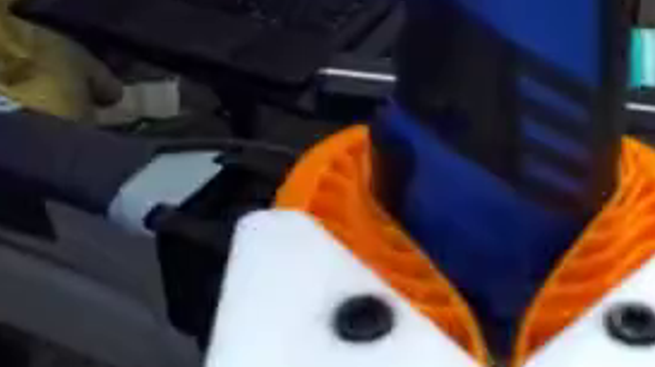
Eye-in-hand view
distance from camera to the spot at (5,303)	19.2 in.
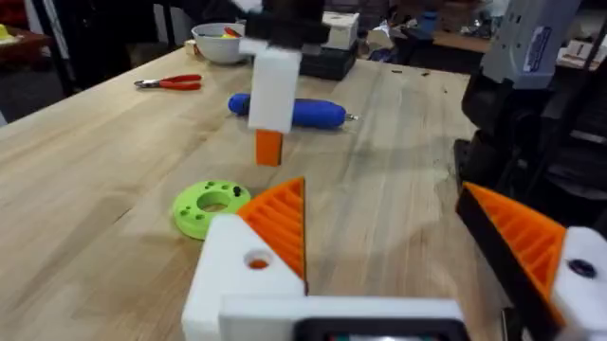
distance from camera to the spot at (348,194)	18.0 in.
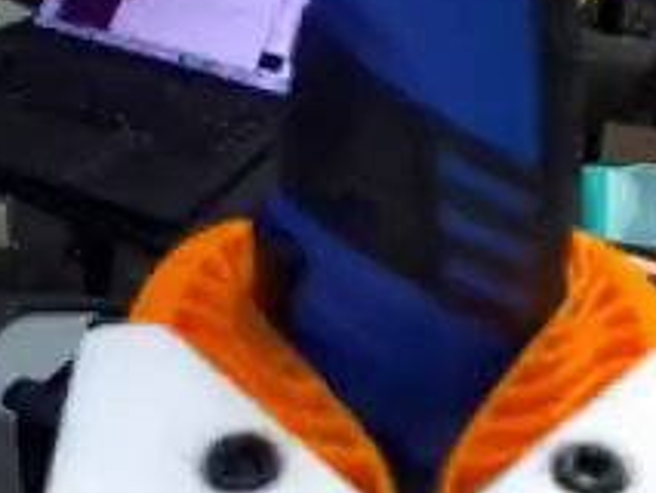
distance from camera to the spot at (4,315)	16.9 in.
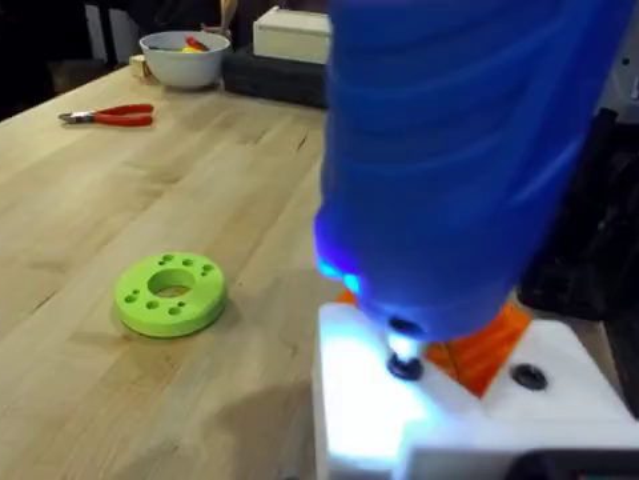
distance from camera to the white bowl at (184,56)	30.5 in.
